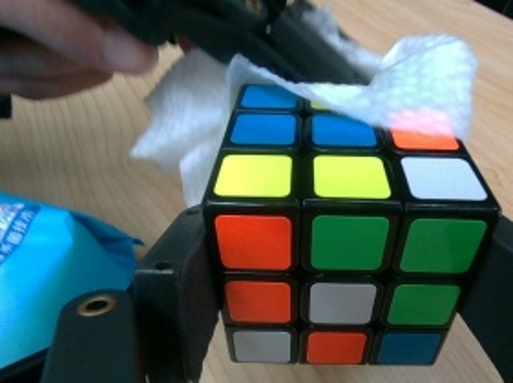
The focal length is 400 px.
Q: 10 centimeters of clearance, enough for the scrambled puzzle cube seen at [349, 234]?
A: Yes.
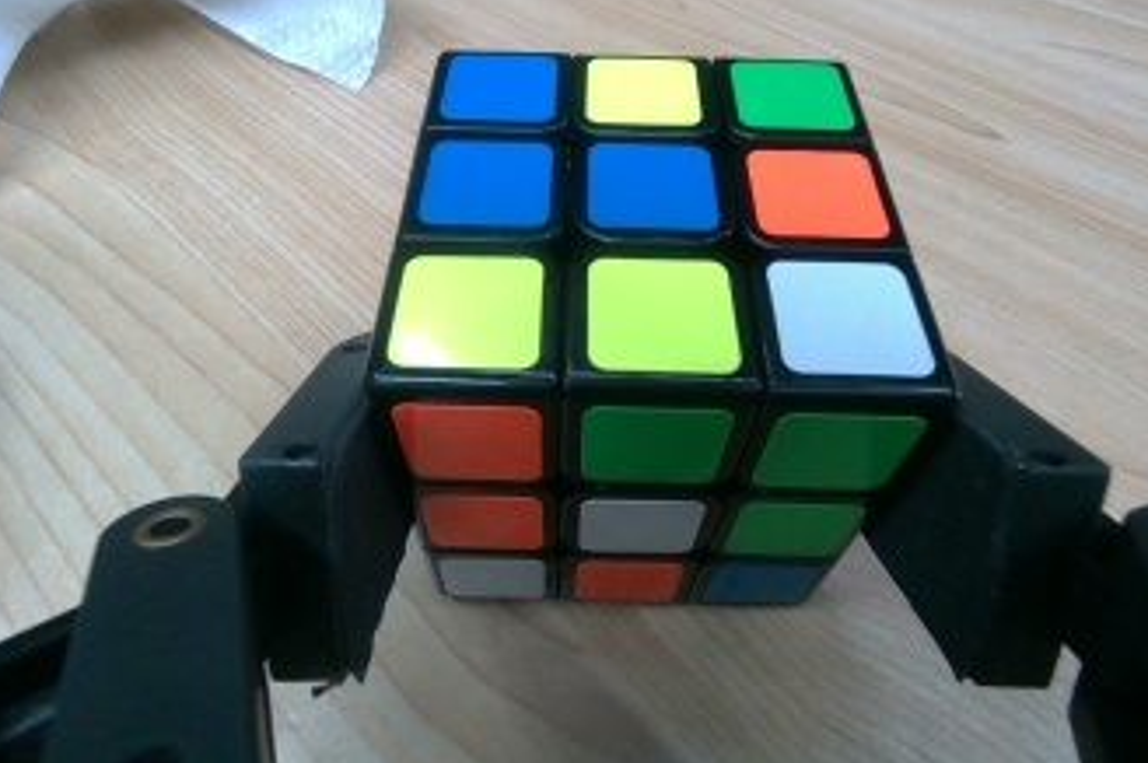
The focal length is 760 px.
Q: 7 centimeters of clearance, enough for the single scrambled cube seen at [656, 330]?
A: Yes.
